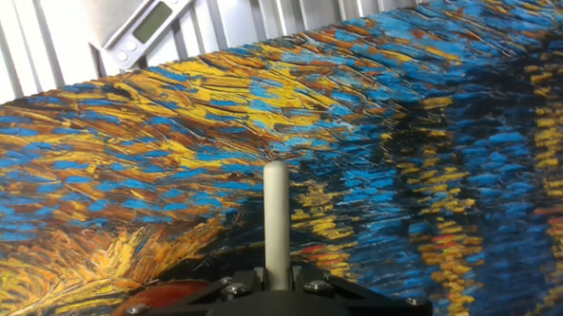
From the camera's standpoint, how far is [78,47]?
1.314ft

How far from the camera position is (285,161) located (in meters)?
0.435

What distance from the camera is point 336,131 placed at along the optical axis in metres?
0.435

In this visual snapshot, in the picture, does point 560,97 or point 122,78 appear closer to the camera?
point 122,78

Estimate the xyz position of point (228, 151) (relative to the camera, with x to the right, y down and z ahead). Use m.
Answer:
(-0.053, -0.007, 0.427)

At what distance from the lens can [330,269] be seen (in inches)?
17.95

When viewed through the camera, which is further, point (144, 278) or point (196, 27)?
point (144, 278)

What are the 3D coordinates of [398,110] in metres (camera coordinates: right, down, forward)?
(0.120, -0.049, 0.438)

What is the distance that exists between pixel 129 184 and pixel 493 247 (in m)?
0.390

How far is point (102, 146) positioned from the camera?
414mm

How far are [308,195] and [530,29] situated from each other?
28.3cm

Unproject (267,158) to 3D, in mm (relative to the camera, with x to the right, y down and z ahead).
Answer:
(-14, 1, 432)

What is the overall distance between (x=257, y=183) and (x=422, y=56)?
0.691 ft

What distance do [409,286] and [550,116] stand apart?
235 mm

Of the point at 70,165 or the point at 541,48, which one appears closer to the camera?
the point at 70,165

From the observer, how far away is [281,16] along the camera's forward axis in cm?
41.6

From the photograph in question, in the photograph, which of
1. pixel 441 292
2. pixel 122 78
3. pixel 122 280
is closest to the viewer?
pixel 122 78

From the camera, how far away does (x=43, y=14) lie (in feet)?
1.291

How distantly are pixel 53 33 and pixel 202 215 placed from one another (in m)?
0.218

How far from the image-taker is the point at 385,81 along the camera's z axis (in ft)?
1.417

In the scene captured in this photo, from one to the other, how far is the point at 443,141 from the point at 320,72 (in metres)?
0.150

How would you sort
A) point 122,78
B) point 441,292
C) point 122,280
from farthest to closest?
point 441,292
point 122,280
point 122,78

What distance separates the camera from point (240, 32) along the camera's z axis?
41.4cm
